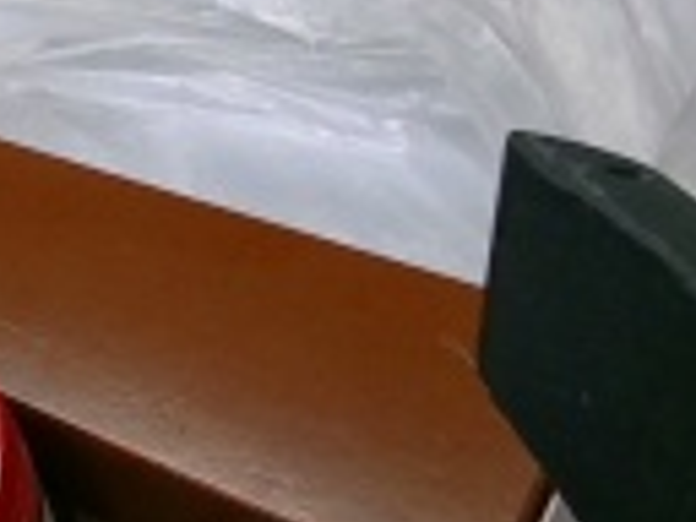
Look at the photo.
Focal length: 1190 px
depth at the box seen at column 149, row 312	17.9 centimeters
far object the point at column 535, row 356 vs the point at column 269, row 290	the point at column 269, row 290
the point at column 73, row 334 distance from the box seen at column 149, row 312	1.2 centimeters
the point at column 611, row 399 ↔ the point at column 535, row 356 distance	1.0 centimeters
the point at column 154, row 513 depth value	17.4 centimeters
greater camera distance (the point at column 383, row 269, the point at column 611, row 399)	the point at column 383, row 269
